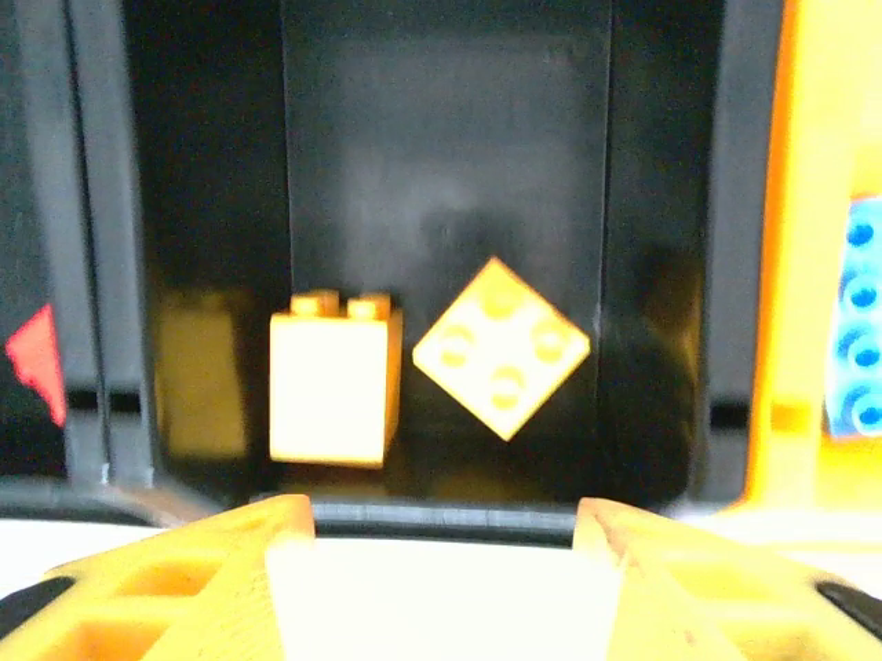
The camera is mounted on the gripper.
Question: Pulling the blue block at (852, 389) to centre it in the picture: is the leading edge its left or right side?
Answer: Left.

Question: In a left-right flipped copy of this picture, which side would the blue block at (852, 389) be on relative to the yellow brick at (500, 350), right or left?
Answer: Left.

